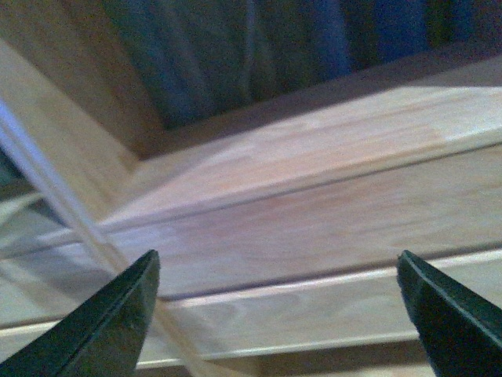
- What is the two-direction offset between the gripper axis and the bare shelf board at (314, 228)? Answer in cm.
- 6.6 cm to the right; 15.2 cm down.
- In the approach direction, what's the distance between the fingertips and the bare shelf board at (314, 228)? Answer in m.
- 0.223 m.
